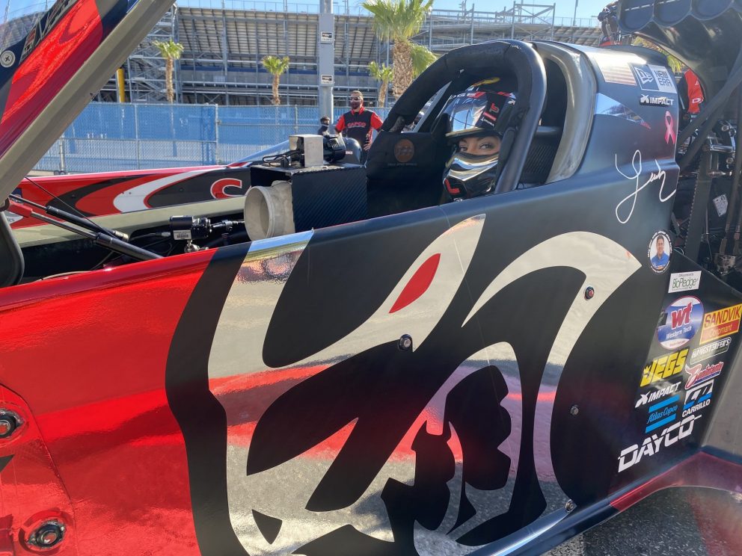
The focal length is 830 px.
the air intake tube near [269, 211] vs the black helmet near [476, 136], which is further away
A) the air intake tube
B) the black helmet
B)
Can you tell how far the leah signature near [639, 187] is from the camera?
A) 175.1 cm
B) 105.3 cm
A)
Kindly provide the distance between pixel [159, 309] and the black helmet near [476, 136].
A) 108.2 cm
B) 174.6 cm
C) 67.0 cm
A)
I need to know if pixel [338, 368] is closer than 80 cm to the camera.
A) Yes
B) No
B)
